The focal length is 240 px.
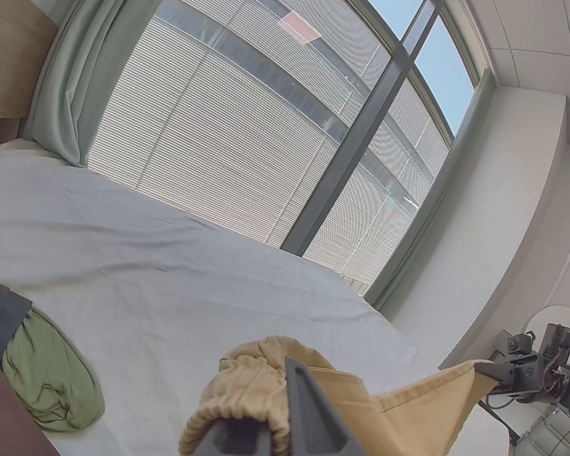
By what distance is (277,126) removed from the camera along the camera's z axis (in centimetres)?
128.7

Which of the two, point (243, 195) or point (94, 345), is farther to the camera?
point (243, 195)

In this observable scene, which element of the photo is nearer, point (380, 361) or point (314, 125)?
point (380, 361)

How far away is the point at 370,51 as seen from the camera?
4.519 feet

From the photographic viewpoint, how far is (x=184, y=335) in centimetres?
37.6

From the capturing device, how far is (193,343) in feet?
1.218

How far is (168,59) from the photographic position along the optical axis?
87.5 centimetres

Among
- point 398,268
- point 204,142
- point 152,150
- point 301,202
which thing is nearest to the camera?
point 152,150

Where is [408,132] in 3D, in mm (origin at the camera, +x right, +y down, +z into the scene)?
(981, -760, 1703)

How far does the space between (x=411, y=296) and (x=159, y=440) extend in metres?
2.138

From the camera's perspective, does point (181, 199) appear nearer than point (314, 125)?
Yes

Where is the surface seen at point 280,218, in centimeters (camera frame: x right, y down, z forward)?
(-3.1, -6.3, 153.2)

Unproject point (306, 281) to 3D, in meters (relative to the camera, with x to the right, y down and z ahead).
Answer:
(0.100, 0.250, 1.091)

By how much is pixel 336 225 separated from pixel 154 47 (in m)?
1.479

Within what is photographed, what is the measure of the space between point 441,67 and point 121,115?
242.5cm

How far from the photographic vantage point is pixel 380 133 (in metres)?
1.560

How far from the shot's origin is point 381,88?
144.9cm

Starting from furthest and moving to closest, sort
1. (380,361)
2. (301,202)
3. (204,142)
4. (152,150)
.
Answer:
(301,202) > (204,142) > (152,150) > (380,361)

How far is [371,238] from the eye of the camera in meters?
1.887

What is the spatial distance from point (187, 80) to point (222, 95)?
18.5 cm

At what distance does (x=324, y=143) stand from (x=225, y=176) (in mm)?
676

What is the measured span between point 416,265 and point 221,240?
1764 mm

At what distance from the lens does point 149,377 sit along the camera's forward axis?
25.9 centimetres
